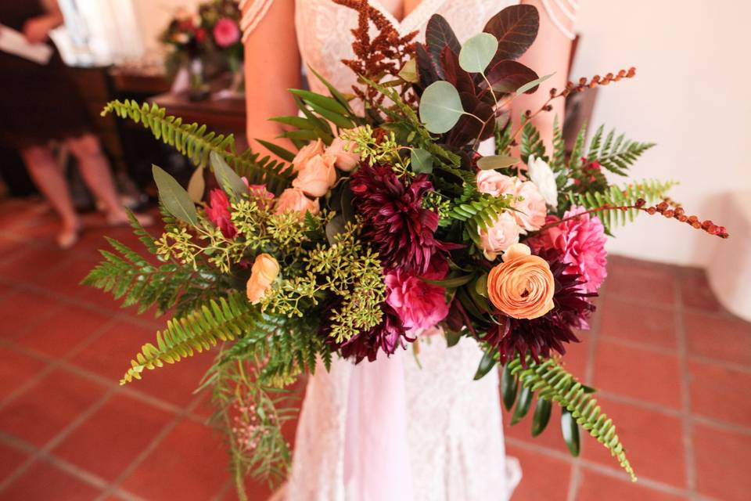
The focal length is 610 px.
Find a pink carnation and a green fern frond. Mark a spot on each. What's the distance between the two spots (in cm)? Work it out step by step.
Pink carnation: at (577, 246), depth ≈ 52.0 cm
Green fern frond: at (203, 143), depth ≈ 56.9 cm
Gap in the image plane ≈ 34.6 cm
Depth gap = 56.9 − 52.0 = 4.9 cm
Straight-line distance = √(gap in the image plane² + depth gap²) = √(34.6² + 4.9²) = 34.9 cm
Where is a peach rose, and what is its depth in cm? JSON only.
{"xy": [522, 284], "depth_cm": 45.4}
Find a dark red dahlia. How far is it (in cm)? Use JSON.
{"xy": [546, 324], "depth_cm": 50.2}
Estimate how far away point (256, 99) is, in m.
0.802
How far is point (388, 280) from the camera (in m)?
0.514
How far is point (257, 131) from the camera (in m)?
0.805
